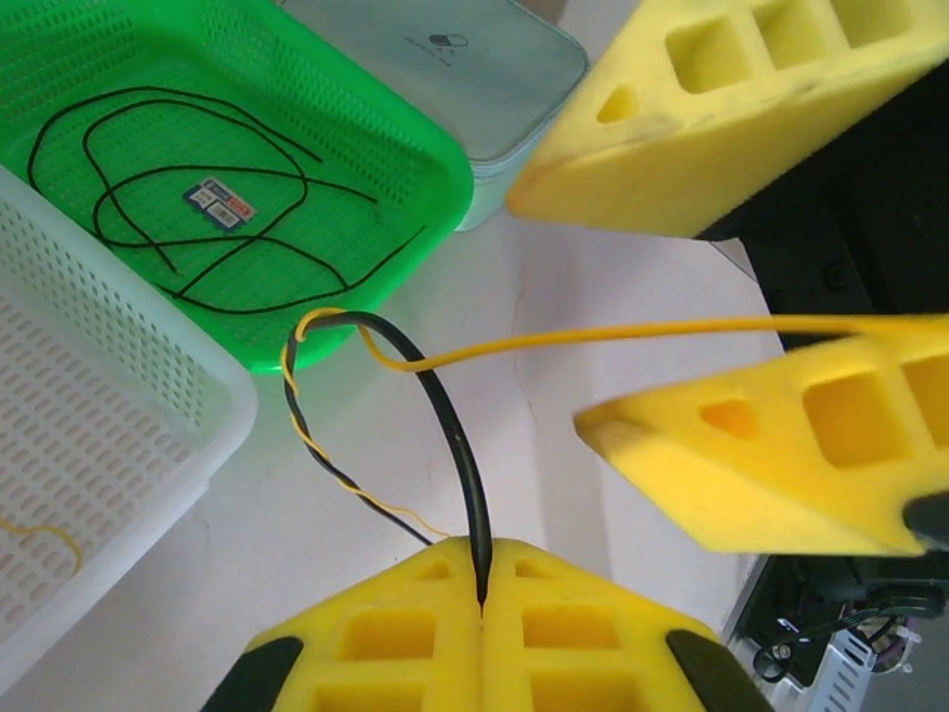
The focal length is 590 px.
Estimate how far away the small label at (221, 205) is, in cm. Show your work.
Physical size ≈ 5.3 cm
Edge pixels: (197, 186), (243, 223)
Size in pixels = √((243 − 197)² + (223 − 186)²) = 59 px
Depth = focal length × physical size ÷ size in pixels = 590 × 5.3 ÷ 59 = 53.0 cm
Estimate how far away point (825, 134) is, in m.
0.093
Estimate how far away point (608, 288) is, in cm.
58.7
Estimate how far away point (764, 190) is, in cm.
11.3
